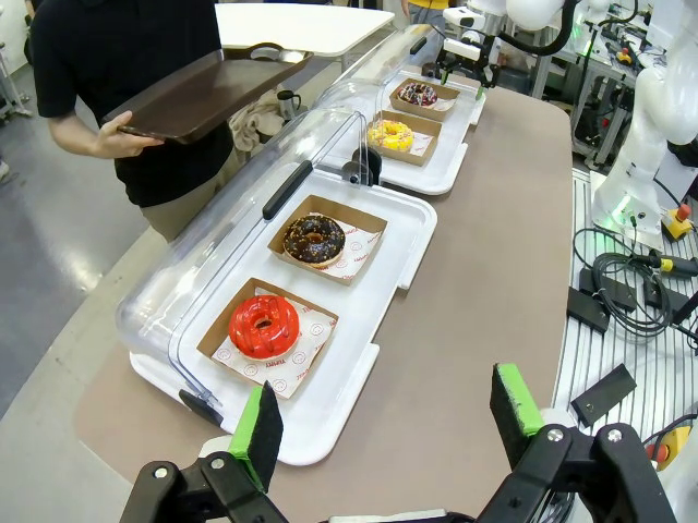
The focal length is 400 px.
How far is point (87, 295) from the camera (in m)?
1.586
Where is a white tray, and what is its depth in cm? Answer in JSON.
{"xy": [316, 413], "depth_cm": 45.2}
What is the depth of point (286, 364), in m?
0.491
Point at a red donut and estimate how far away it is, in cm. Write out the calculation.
Location: (263, 329)
Edges: (229, 327), (298, 327)
Apparent size = 298 − 229 = 69 px
Real size ≈ 8.9 cm
Depth = focal length × real size ÷ apparent size = 400 × 8.9 ÷ 69 = 51.6 cm
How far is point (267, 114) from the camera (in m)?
1.652
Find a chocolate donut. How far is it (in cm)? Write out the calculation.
Location: (313, 240)
Edges: (288, 228), (342, 251)
Apparent size = √((342 − 288)² + (251 − 228)²) = 59 px
Real size ≈ 9.2 cm
Depth = focal length × real size ÷ apparent size = 400 × 9.2 ÷ 59 = 62.4 cm
